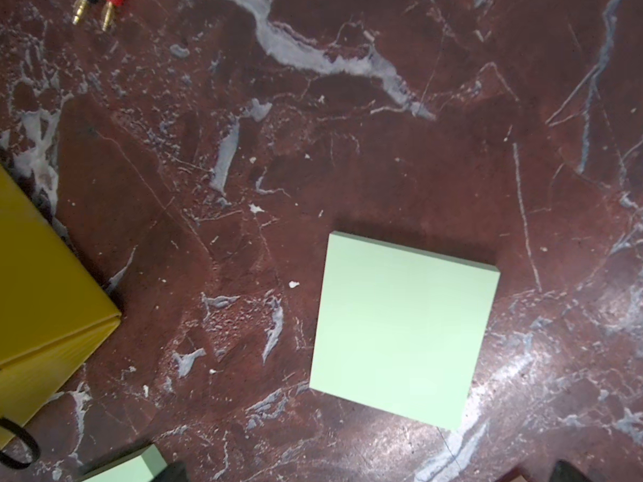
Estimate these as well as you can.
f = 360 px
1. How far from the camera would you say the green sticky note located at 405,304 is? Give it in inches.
The distance from the camera to the green sticky note located at 405,304 is 7 inches.
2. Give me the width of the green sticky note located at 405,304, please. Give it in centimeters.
The real-world width of the green sticky note located at 405,304 is close to 8 centimeters.
